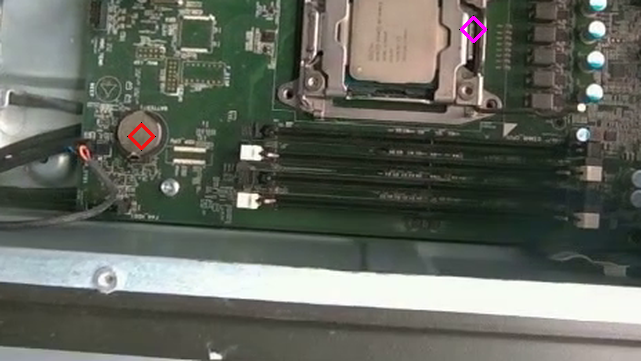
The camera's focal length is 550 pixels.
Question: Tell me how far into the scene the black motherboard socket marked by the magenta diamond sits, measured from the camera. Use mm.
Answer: 253 mm.

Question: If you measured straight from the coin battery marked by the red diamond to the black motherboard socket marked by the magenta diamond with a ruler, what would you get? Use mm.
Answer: 161 mm.

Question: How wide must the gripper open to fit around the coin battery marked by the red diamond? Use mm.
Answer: 23 mm.

